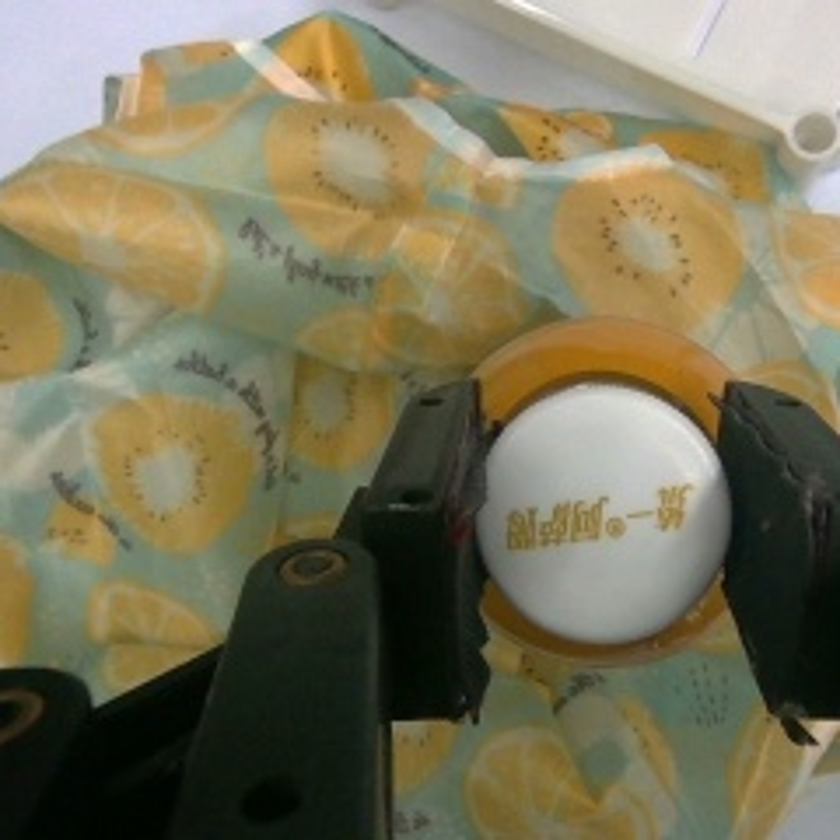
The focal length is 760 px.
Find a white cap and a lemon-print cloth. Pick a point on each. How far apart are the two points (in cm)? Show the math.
White cap: pixel (600, 519), depth: about 9.6 cm
Lemon-print cloth: pixel (267, 253), depth: about 19.5 cm
Gap in the image plane: about 9.5 cm
Depth gap = 19.5 - 9.6 = 9.9 cm
Straight-line distance = sqrt(gap in the image plane^2 + depth gap^2) = sqrt(9.5^2 + 9.9^2) = 13.7 cm
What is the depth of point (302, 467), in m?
0.258
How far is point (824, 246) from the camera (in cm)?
19.3
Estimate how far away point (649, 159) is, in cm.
19.3
